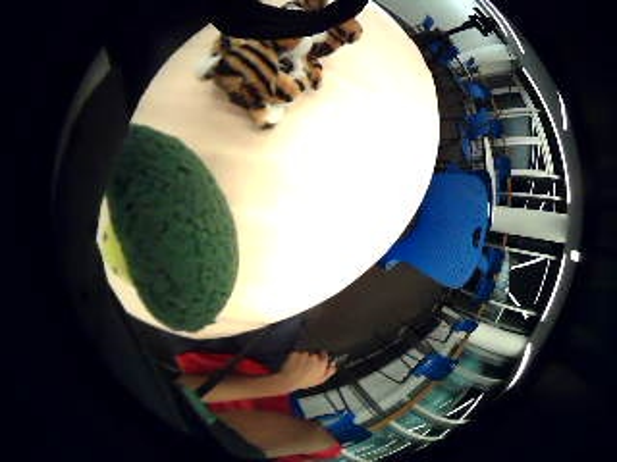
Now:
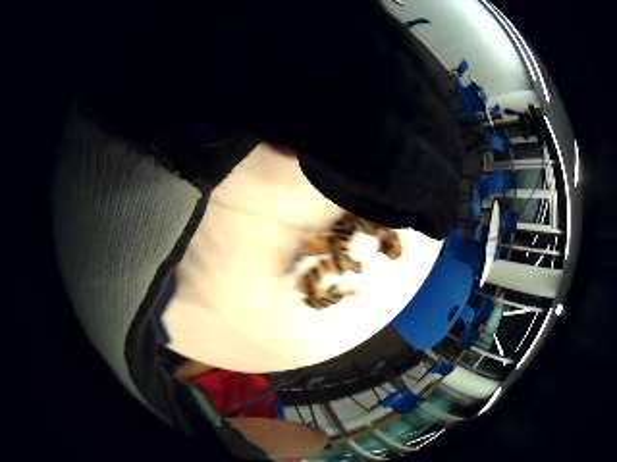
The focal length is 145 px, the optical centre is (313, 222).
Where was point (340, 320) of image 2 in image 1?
[328, 186]
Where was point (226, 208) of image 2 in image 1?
[175, 68]
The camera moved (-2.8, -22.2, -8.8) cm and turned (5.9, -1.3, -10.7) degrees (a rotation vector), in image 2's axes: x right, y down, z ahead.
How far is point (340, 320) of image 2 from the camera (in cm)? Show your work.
Same point in image 1: (328, 186)
Lens distortion: too large to triangulate
Depth ≈ 25.8 cm
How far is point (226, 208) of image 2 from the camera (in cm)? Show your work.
Same point in image 1: (175, 68)
Lens distortion: too large to triangulate
Depth ≈ 18.3 cm
